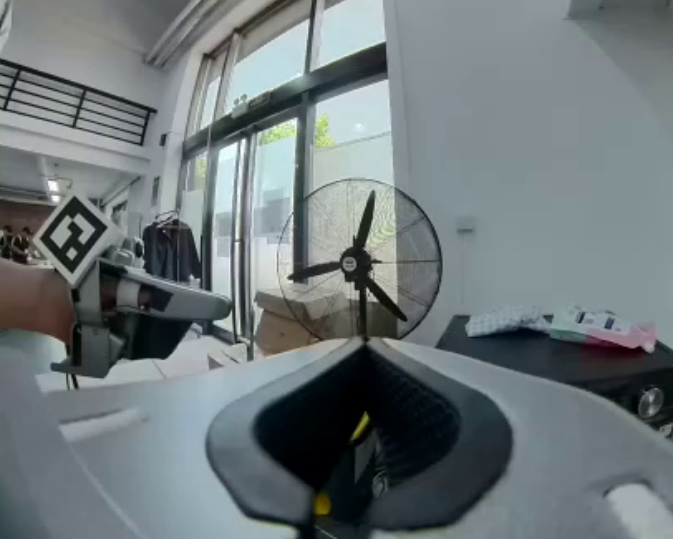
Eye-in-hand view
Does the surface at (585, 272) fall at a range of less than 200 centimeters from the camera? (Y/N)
Y.

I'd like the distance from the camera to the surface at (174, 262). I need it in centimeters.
About 276.5 centimeters.

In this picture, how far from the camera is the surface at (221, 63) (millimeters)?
About 2889 millimeters.

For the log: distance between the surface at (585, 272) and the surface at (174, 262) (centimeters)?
About 356.2 centimeters.

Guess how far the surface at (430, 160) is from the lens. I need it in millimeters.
About 1163 millimeters.

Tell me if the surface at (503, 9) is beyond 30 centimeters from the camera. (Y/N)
Y.

